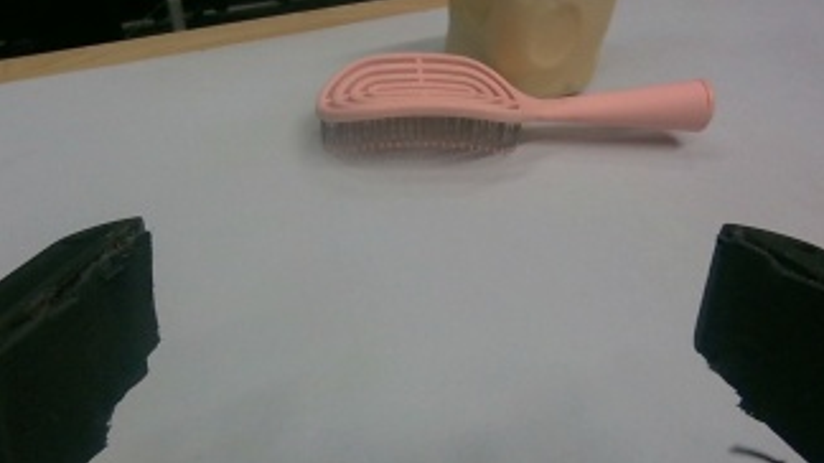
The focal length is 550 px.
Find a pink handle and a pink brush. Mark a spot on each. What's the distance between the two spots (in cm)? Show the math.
Pink handle: at (675, 105), depth ≈ 30.9 cm
Pink brush: at (405, 100), depth ≈ 29.1 cm
Difference in the image plane ≈ 15.3 cm
Depth difference = 30.9 − 29.1 = 1.8 cm
Straight-line distance = √(difference in the image plane² + depth difference²) = √(15.3² + 1.8²) = 15.4 cm
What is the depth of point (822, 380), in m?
0.070
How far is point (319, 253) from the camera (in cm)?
25.2
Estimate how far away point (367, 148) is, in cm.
31.8
